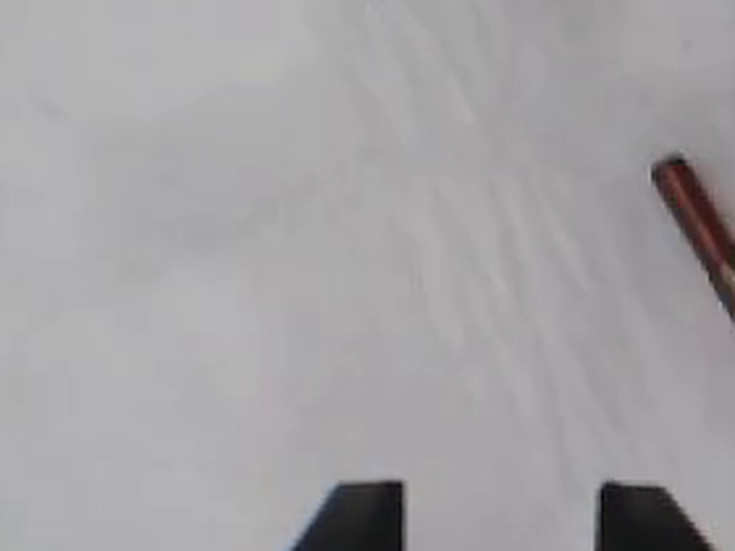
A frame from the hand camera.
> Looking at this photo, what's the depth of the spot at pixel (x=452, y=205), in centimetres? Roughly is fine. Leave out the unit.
31
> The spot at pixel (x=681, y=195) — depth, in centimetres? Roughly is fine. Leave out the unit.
29
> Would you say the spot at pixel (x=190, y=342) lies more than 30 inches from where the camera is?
No
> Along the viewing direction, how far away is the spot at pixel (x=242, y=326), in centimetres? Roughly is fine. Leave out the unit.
31
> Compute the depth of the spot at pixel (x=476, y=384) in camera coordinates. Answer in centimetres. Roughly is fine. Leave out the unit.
30
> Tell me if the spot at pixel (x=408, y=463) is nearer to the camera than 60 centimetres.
Yes
